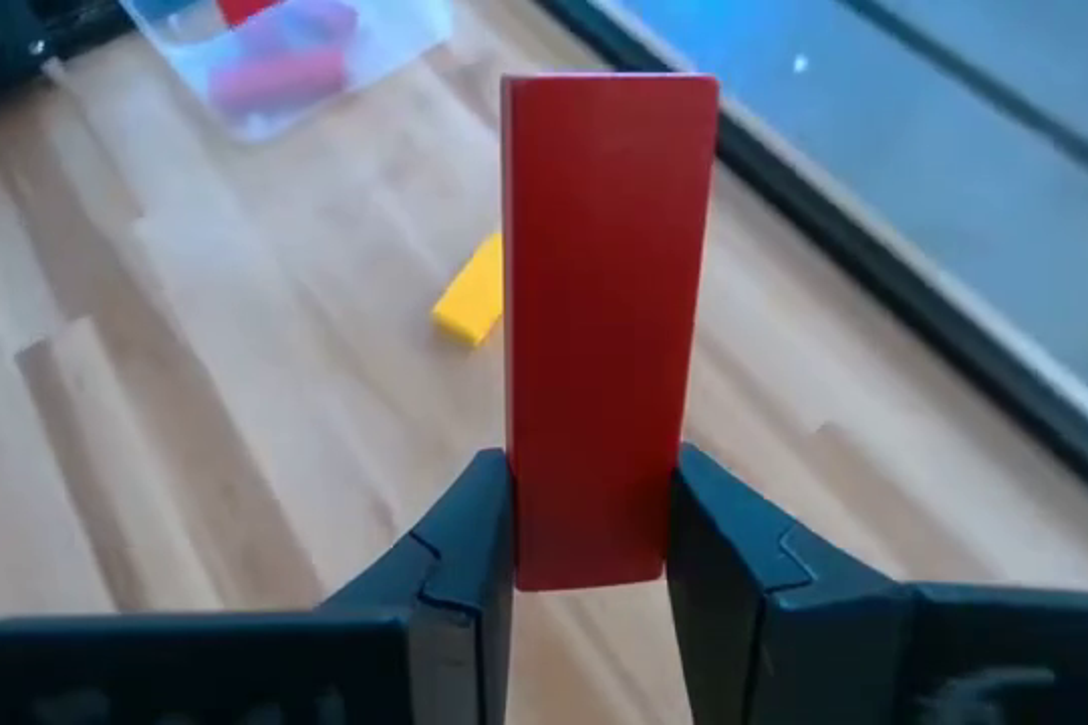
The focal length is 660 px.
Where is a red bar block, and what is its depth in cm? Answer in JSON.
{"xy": [607, 133], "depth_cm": 7.5}
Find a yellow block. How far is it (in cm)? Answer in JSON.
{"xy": [468, 311], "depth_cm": 35.4}
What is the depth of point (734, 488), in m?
0.087
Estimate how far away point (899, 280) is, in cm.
35.4
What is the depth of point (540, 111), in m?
0.074
